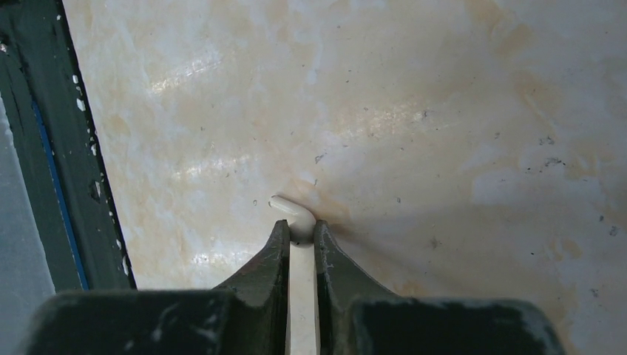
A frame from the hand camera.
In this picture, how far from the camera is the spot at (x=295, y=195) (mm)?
That's 159 mm.
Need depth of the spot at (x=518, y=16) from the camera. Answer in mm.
About 104 mm.
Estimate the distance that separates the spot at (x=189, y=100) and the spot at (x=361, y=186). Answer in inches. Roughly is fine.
Looks like 4 in.
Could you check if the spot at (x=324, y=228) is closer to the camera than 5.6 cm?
No.
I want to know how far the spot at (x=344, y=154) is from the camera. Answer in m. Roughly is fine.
The depth is 0.14 m.
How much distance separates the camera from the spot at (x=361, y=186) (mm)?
It's roughly 141 mm from the lens.
